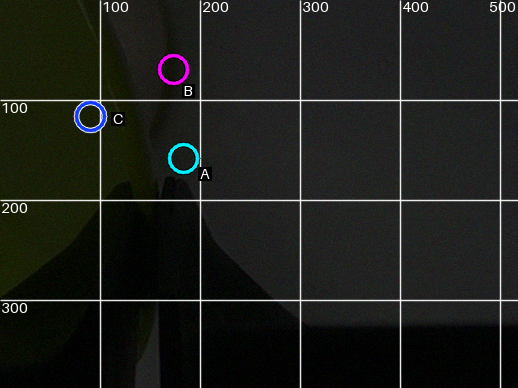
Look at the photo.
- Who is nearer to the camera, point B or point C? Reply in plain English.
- Between point C and point B, the nearer to the camera turns out to be point C.
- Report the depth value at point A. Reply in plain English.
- Measured from the camera, point A is 35.8 cm away.
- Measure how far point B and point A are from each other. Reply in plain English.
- The 3D distance between point B and point A comes to 4.7 cm.
